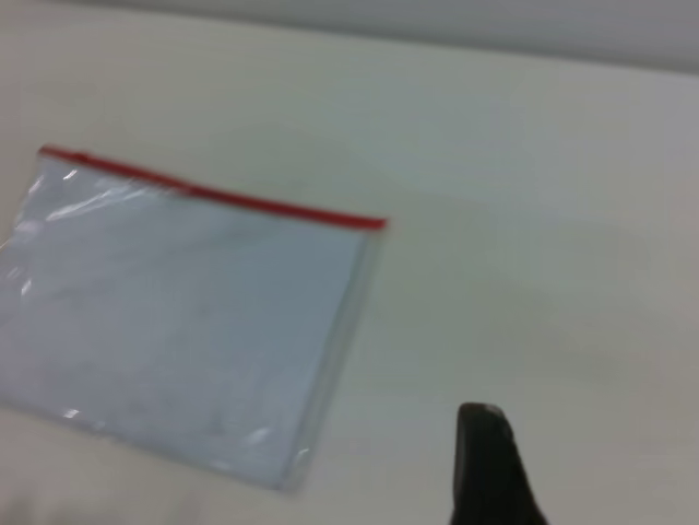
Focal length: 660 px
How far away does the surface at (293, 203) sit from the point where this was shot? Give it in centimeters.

About 58.2 centimeters

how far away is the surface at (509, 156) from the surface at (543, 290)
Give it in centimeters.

About 13.4 centimeters

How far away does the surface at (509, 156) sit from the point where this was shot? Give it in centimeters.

About 58.5 centimeters

